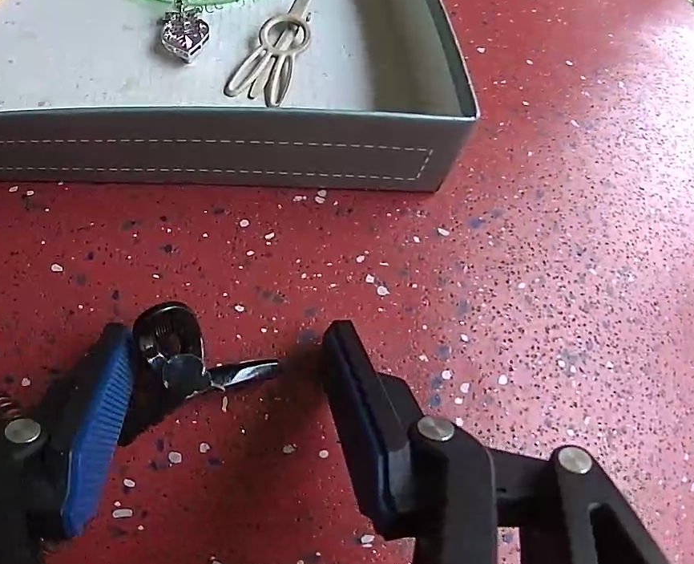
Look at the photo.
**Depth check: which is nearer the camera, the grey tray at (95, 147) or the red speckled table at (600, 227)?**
The grey tray.

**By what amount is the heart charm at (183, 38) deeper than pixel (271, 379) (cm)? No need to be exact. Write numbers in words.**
Three centimetres.

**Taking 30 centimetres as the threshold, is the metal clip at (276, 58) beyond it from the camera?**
No.

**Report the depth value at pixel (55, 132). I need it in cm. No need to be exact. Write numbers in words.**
Eleven centimetres.

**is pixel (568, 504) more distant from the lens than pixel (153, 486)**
No.

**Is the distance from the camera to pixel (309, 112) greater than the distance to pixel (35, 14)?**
No.

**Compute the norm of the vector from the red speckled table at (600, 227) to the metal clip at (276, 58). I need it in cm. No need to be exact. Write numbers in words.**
Fourteen centimetres.

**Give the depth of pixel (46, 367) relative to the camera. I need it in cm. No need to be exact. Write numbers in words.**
Twelve centimetres.

